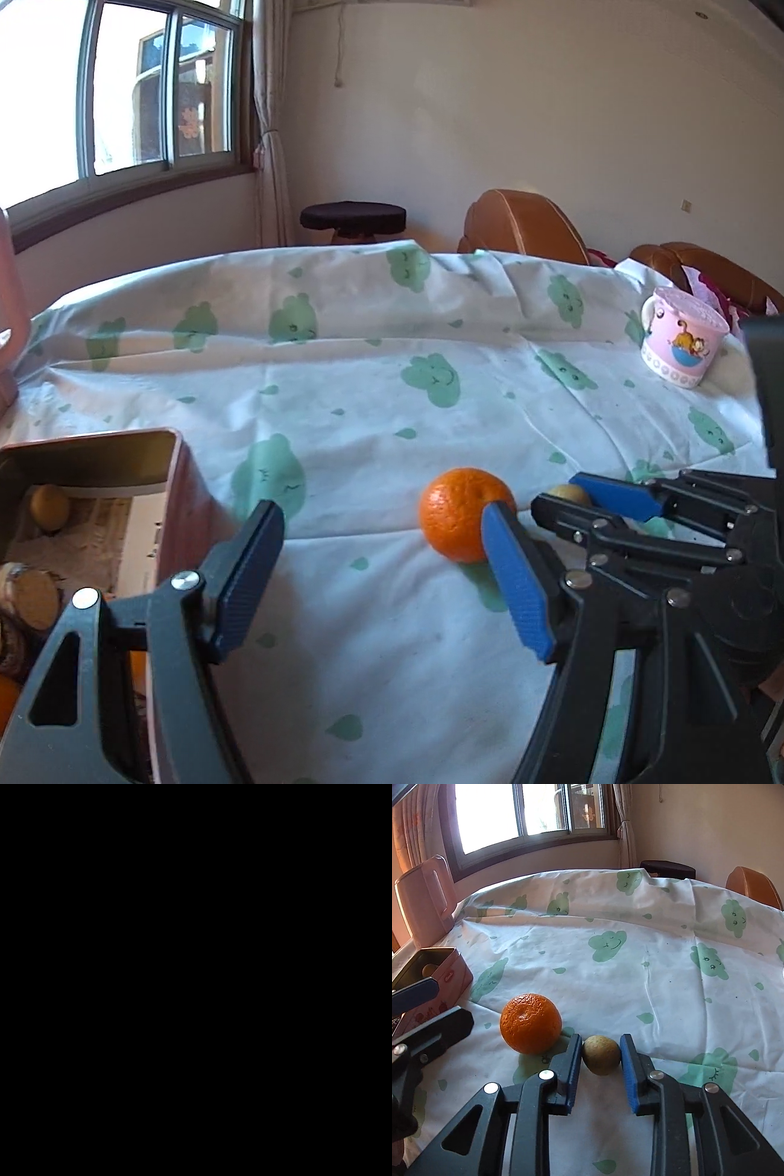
**Question:** Work out whether the small round olive-brown fruit located at (601, 1054) or the spot at (702, 1091) is the more distant one. Answer in a sentence.
**Answer:** The small round olive-brown fruit located at (601, 1054), it's more distant.

**Question:** If you measured straight from the spot at (605, 993) to the small round olive-brown fruit located at (601, 1054) with a ruler, what would you get? Measure in mm. Answer in a sentence.
**Answer:** They're about 73 millimeters apart.

**Question:** Need depth of the spot at (538, 881) from the camera. Measure in mm. Answer in a sentence.
**Answer:** I'd say 319 millimeters.

**Question:** I'd like the distance from the camera to the spot at (751, 997). Measure in mm. Tell me briefly.
**Answer:** 138 millimeters or so.

**Question:** What is the distance between the spot at (751, 997) and the spot at (538, 881), measured point to point? Measure in mm. Answer in a sentence.
**Answer:** They're about 389 millimeters apart.

**Question:** Estimate the distance from the camera to the spot at (658, 1035). Measure in mm. Answer in a sentence.
**Answer:** I'd say 130 millimeters.

**Question:** In this picture, how far from the camera is the spot at (630, 878)? Measure in mm. Answer in a sentence.
**Answer:** Its depth is about 266 millimeters.

